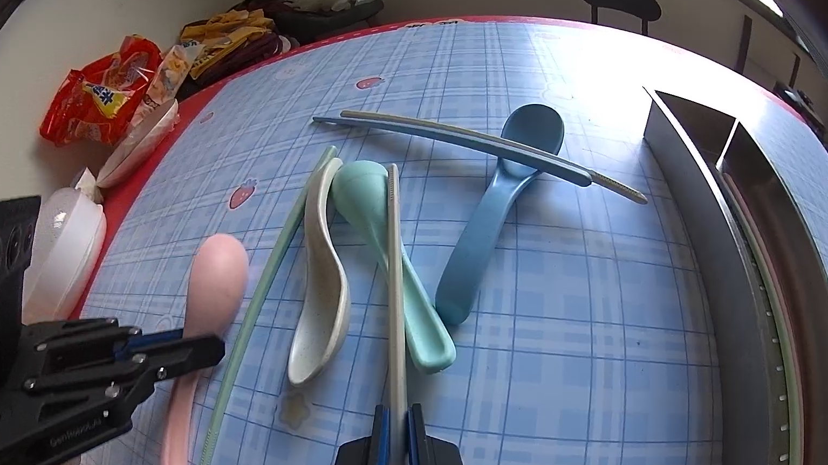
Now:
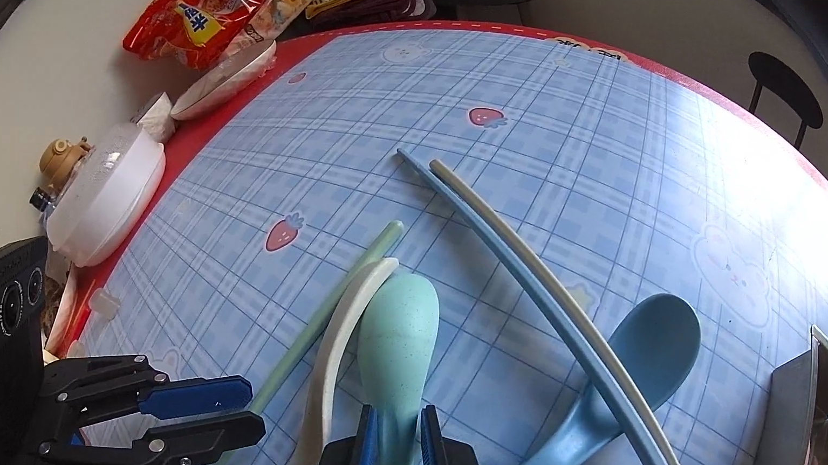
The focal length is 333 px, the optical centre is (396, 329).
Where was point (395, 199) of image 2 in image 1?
[322, 141]
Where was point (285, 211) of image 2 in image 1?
[238, 183]
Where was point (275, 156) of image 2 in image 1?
[214, 162]
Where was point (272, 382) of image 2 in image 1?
[267, 276]
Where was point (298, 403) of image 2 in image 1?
[297, 270]
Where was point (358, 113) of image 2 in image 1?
[272, 113]
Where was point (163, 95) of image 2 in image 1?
[86, 170]
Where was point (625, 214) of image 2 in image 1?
[485, 95]
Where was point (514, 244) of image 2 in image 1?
[418, 123]
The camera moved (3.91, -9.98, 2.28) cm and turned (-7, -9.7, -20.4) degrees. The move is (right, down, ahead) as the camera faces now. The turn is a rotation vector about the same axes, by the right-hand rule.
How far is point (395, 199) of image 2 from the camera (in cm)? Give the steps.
In image 1: (322, 141)
Lens distortion: too large to triangulate
Depth by eye ≈ 18.3 cm
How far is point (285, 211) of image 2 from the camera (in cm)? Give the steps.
In image 1: (238, 183)
Lens distortion: too large to triangulate
Depth by eye ≈ 20.7 cm
